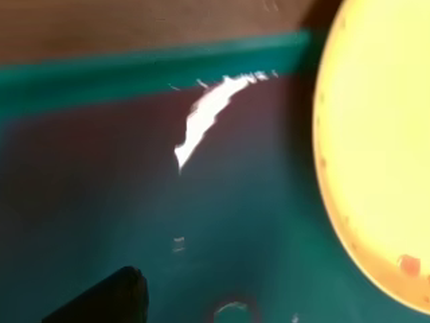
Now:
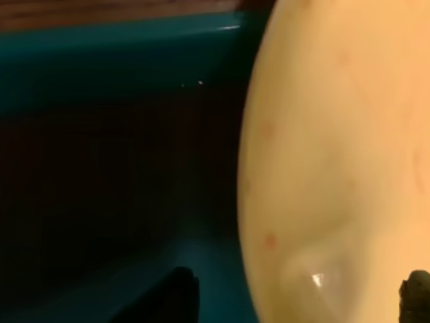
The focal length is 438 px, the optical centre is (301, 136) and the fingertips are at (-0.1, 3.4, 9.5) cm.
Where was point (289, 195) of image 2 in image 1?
[333, 135]
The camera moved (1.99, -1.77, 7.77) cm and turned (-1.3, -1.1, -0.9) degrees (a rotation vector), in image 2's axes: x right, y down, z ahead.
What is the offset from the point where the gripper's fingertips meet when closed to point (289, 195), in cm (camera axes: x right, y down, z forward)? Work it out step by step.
Match in image 1: (333, 135)
Lens distortion: small
Without the rotation = (333, 135) rotated by (1.3, 1.1, 0.9) degrees = (342, 126)
Parallax in y = 126 − 195 = -69 px
Pixels from centre = 126 − 136 = -10 px
Depth = (focal length × move down − pixels from centre × move ahead) / parallax = (438 × (-1.77) − (-10) × 7.77) / (-69) = (-775.26 − (-77.7)) / (-69) = -697.56 / (-69) = 10.1 cm
Right of the camera = (x − centre x) × depth / focal length = (289 − 301) × 10.1 / 438 = -0.3 cm
Down from the camera = (y − centre y) × depth / focal length = (195 − 136) × 10.1 / 438 = 1.4 cm
From the fingertips = (right, down, depth) − fingertips = (-0.3, 1.4, 10.1) − (-0.1, 3.4, 9.5) = (-0.2, -2.0, 0.6) cm
Between the fingers? maybe
